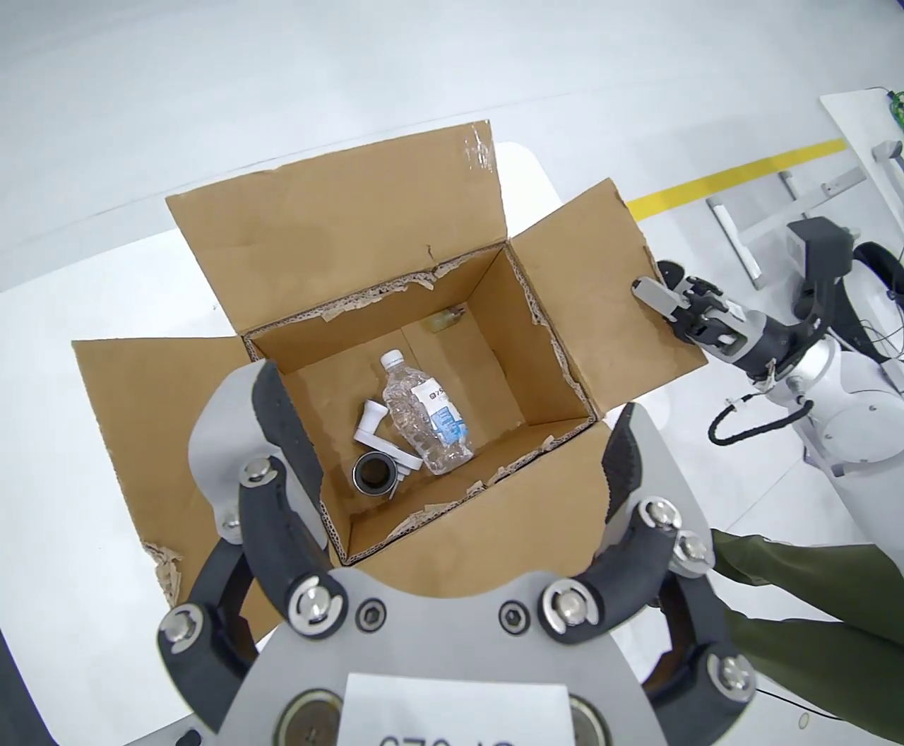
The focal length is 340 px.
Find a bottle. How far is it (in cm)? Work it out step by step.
Location: (428, 420)
Edge pixels: (397, 427), (445, 394)
Size in pixels = √((445 − 397)² + (427 − 394)²) = 58 px
Real size ≈ 7.8 cm
Distance from the camera = focal length × real size / size in pixels = 340 × 7.8 / 58 = 45.7 cm
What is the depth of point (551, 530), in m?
0.32
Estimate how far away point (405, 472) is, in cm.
43.6
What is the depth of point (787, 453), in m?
1.39
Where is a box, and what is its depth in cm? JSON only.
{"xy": [328, 260], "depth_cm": 31.6}
